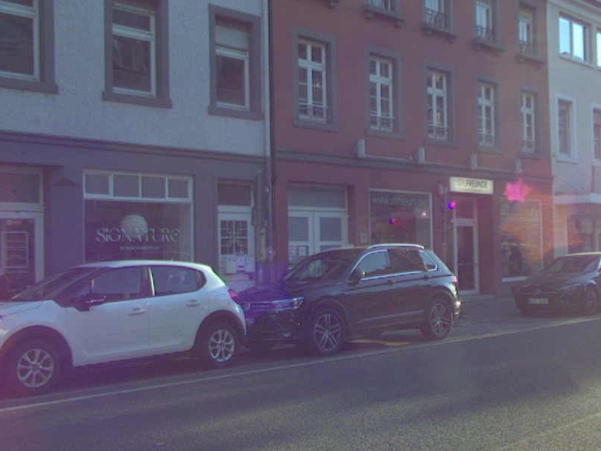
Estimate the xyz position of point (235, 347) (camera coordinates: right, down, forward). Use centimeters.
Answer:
(-87, 160, 1009)

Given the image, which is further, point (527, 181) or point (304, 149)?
point (527, 181)

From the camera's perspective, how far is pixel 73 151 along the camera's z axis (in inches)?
527

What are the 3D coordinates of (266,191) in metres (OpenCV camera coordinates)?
(-0.58, -0.57, 13.06)

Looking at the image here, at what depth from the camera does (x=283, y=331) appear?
10796 mm

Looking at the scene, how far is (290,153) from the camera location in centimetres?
1669

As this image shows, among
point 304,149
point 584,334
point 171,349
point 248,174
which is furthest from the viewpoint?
point 304,149

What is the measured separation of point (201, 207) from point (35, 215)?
10.6 feet

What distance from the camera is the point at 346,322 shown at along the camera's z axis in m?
11.3

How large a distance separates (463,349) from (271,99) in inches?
292

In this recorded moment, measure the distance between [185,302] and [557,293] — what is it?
10.4 meters

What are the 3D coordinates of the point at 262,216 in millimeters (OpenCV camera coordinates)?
(-661, -154, 13107)

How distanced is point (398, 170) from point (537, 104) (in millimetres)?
7497

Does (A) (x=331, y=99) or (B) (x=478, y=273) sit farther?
(B) (x=478, y=273)

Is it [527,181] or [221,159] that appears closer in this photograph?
[221,159]

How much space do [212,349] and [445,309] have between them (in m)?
4.75

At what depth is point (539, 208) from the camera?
23981 millimetres

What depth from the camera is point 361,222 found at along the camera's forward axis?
18.2 meters

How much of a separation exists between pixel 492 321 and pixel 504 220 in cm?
773

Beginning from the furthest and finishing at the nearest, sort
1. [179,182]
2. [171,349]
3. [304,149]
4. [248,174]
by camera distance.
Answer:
[304,149] → [248,174] → [179,182] → [171,349]

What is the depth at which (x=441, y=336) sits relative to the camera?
12.8 meters

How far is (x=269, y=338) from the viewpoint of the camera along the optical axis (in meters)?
10.8

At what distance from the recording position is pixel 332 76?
17873 millimetres
